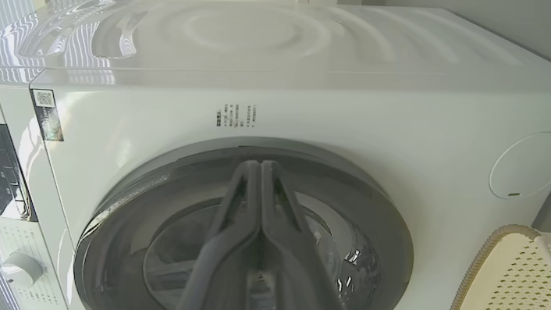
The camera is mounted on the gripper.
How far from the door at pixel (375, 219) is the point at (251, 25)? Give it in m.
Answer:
0.348
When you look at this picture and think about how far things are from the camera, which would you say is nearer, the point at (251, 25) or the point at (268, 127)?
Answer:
point at (268, 127)
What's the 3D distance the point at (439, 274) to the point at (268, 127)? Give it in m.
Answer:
0.390
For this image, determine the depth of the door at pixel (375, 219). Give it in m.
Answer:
0.488
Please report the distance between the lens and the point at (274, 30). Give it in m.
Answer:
0.592
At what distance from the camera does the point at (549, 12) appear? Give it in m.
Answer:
0.553
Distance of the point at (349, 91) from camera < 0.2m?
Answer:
No
